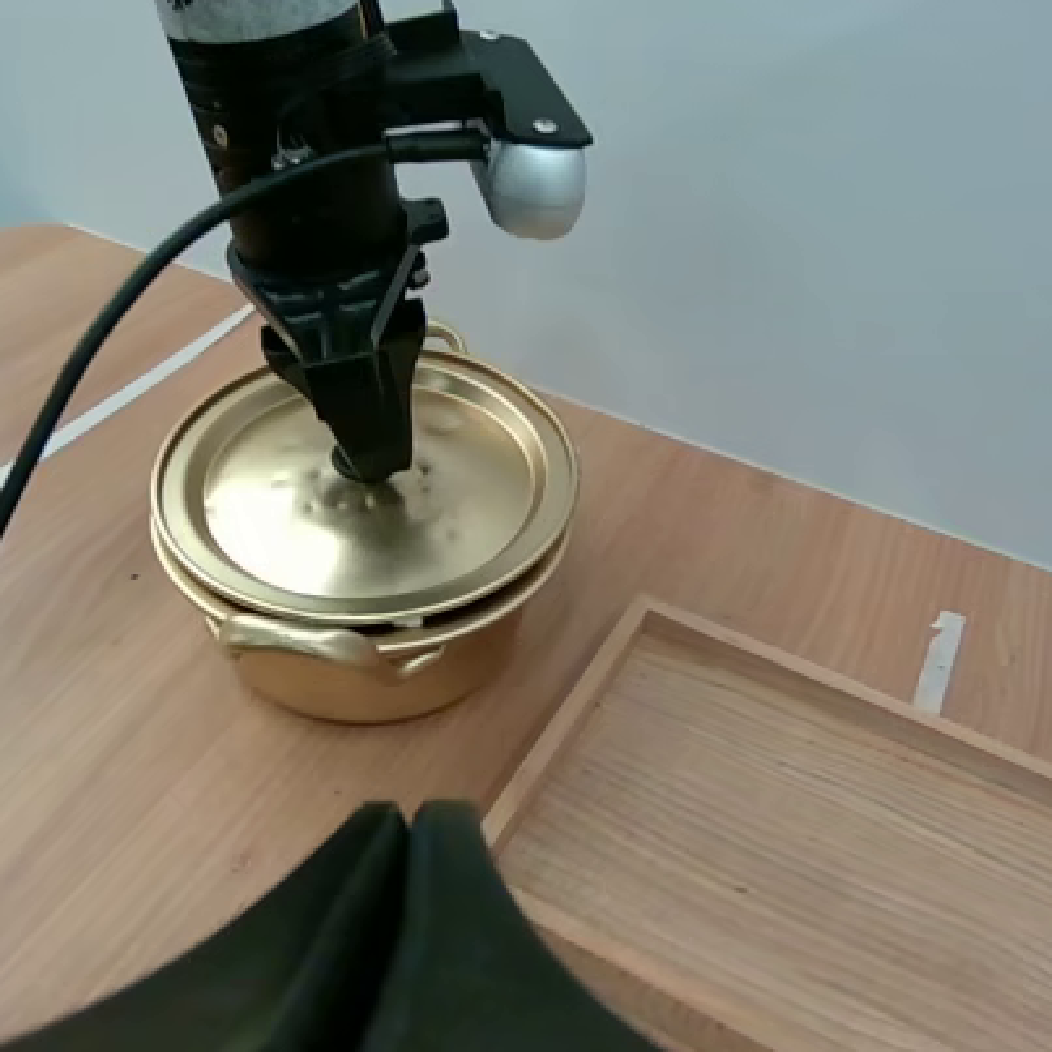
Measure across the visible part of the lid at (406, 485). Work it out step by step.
Real span ≈ 16.8 cm
Endpoints: (155, 517), (575, 465)
Apparent span = √((575 - 155)² + (517 - 465)²) = 423 px
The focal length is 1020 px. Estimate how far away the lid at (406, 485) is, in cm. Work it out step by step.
Depth = focal length · real span / apparent span = 1020 · 16.8 / 423 = 40.5 cm
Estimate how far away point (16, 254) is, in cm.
67.7
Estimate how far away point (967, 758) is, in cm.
39.9
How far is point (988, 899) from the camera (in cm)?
36.2
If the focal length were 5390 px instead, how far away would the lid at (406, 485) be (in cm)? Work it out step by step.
Depth = focal length · real span / apparent span = 5390 · 16.8 / 423 = 214.1 cm
